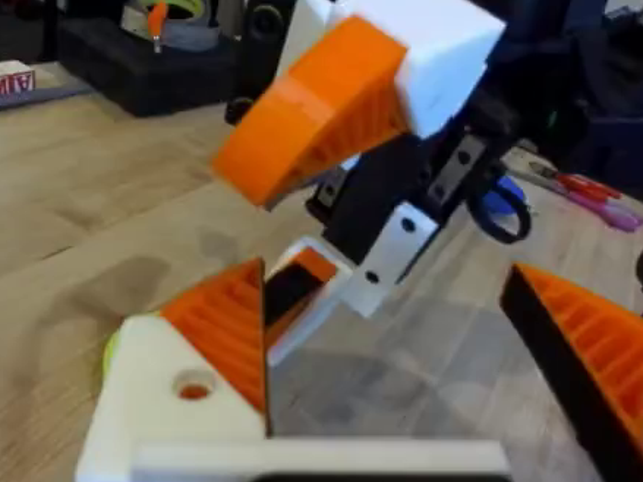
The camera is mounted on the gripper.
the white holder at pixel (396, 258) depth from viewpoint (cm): 25.9
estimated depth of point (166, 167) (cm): 54.0
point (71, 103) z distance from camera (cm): 59.2
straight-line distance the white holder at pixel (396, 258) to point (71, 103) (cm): 49.4
